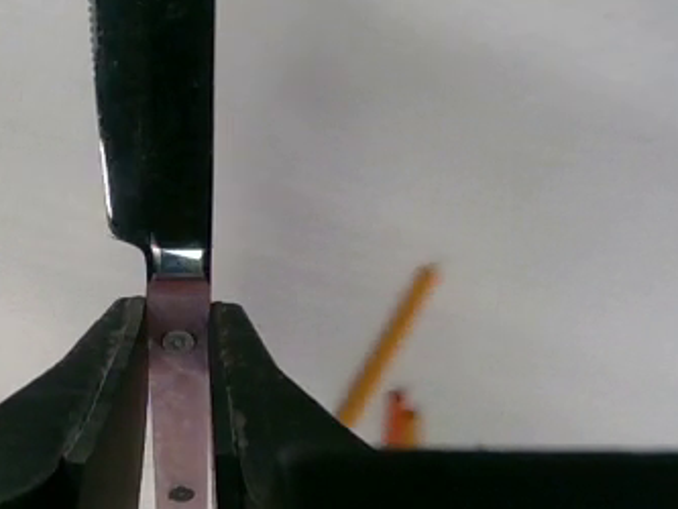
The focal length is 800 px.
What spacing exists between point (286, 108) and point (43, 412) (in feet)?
0.42

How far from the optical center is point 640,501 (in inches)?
1.40

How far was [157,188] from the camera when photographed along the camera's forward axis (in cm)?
11.8

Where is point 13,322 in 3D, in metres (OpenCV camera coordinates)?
(-0.092, 0.020, 0.215)

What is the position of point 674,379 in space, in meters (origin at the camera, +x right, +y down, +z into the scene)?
(0.099, 0.037, 0.257)

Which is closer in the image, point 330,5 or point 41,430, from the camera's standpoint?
point 41,430

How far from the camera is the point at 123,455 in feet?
0.32

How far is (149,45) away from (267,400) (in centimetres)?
5.0

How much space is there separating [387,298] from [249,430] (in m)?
0.15

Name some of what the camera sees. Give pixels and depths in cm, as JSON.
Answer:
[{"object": "knife", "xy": [157, 33], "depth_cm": 10.4}]

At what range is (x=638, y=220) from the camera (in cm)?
23.1

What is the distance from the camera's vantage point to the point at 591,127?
0.709ft

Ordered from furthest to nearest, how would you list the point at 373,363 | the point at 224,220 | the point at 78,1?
the point at 373,363 > the point at 224,220 > the point at 78,1

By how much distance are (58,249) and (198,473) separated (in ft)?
0.26

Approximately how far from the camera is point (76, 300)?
21.5 cm

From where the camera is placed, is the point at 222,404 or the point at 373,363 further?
the point at 373,363

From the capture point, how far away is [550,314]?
0.24 metres

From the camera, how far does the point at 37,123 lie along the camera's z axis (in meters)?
0.19
